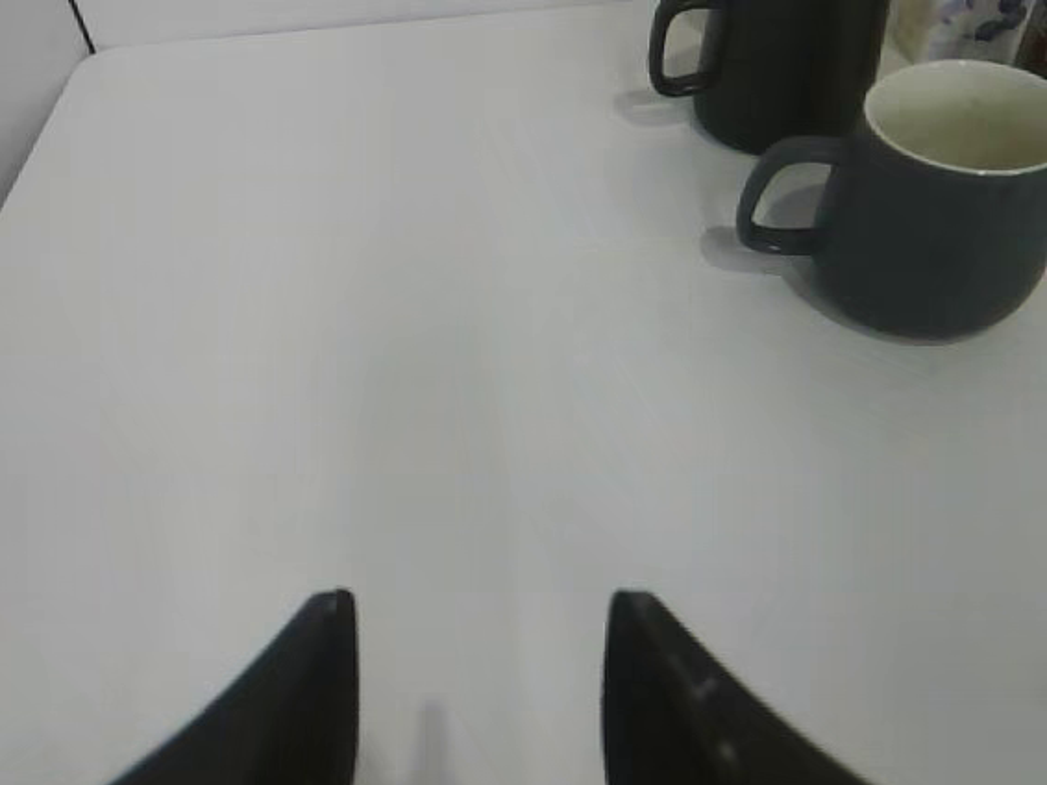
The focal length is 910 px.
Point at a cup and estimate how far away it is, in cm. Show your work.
Location: (925, 245)
Edge pixels: (892, 74), (892, 332)
Apparent size = 332 - 74 = 258 px
Actual size ~ 10.3 cm
Distance = focal length * actual size / apparent size = 910 * 10.3 / 258 = 36.3 cm
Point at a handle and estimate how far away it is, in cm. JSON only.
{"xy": [801, 149], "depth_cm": 37.0}
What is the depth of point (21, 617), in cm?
33.2
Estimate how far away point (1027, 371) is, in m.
0.366
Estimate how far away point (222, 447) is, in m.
0.377
